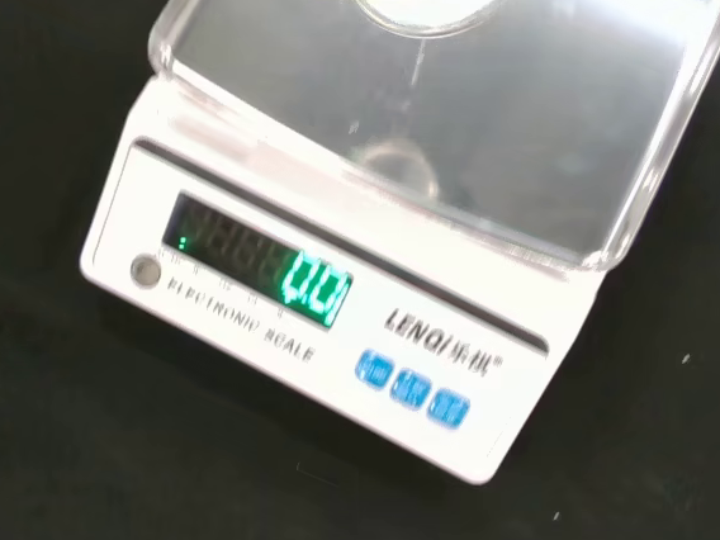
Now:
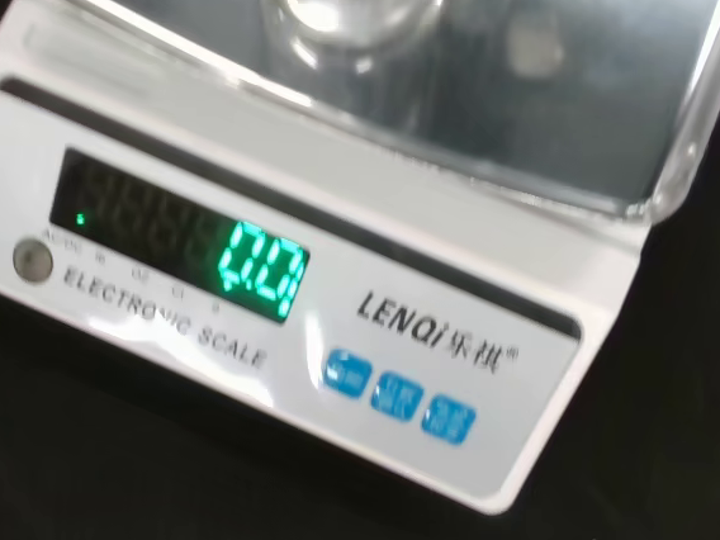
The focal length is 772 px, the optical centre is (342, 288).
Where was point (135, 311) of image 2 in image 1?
[218, 313]
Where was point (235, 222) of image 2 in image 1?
[297, 251]
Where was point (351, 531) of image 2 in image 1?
[368, 493]
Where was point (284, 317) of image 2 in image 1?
[329, 325]
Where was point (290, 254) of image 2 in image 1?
[337, 278]
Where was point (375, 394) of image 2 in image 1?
[394, 386]
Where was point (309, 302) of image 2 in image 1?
[350, 314]
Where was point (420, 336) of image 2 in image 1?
[430, 344]
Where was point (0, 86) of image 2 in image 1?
[134, 143]
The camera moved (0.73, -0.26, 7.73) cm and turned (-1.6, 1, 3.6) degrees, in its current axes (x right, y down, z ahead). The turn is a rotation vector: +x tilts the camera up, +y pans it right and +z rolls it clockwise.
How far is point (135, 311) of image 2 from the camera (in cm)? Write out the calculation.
Same point in image 1: (218, 313)
Lens distortion: small
Corrected for the turn = (218, 313) rotated by (1.6, -1, -3.6) degrees = (205, 300)
Parallax in x = 205 - 135 = 70 px
Pixels from centre = 205 - 342 = -137 px
Depth = (focal length * move right - pixels from centre * move ahead) / parallax = (772 * 0.73 - (-137) * 7.73) / 70 = (563.56 - (-1059.01)) / 70 = 1622.57 / 70 = 23.2 cm
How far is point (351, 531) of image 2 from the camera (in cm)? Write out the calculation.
Same point in image 1: (368, 493)
Lens distortion: small
Corrected for the turn = (368, 493) rotated by (1.6, -1, -3.6) degrees = (366, 468)
Parallax in y = 468 - 531 = -63 px
Pixels from centre = 468 - 288 = 180 px
Depth = (focal length * move down - pixels from centre * move ahead) / parallax = (772 * (-0.26) - 180 * 7.73) / (-63) = (-200.72 - 1391.4) / (-63) = -1592.12 / (-63) = 25.3 cm
